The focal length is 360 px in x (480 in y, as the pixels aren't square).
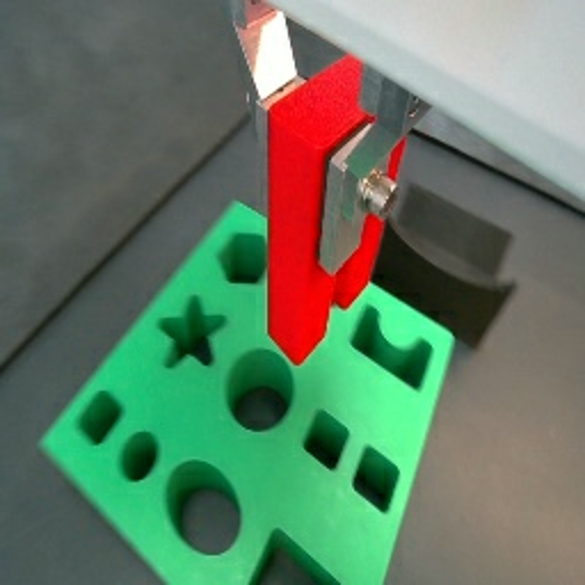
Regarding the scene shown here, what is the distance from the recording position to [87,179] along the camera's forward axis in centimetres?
37.6

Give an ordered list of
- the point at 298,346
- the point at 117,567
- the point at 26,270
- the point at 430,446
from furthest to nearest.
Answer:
the point at 26,270, the point at 430,446, the point at 117,567, the point at 298,346

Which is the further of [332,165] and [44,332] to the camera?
[44,332]

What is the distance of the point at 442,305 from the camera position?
13.69 inches

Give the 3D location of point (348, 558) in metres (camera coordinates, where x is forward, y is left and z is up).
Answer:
(0.220, -0.039, -0.123)

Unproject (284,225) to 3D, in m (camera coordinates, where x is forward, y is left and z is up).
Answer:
(0.142, 0.000, 0.021)

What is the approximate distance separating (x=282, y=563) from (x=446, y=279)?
22.9cm

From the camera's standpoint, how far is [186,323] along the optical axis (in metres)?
0.31

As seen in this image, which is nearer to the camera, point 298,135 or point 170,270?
point 298,135

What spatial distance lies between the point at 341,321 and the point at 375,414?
0.07 m

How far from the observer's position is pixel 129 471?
25.6cm

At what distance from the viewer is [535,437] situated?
1.024 ft

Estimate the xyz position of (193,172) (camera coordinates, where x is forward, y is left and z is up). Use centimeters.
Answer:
(46.8, 12.1, 12.0)

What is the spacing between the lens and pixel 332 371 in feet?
0.92

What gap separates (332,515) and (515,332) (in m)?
0.26

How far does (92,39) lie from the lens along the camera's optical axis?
378mm

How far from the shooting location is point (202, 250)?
33.7 centimetres

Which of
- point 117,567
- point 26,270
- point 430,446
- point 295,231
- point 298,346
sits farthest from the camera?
point 26,270

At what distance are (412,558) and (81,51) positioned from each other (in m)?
0.47

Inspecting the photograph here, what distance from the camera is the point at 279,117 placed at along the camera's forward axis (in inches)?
4.53

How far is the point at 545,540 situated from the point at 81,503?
0.36 m
